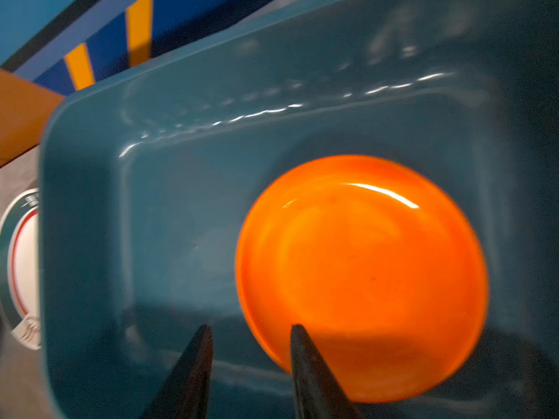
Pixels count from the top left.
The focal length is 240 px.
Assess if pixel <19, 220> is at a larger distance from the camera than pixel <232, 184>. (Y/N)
Y

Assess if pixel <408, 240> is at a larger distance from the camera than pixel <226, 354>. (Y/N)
N

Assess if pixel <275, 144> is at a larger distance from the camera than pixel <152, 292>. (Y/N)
N

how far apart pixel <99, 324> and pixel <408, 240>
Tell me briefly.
Pixel <408, 240> lies at a distance from pixel <99, 324> of about 273 millimetres.

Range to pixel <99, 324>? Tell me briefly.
The z-distance from the camera to pixel <99, 324> is 208 millimetres.

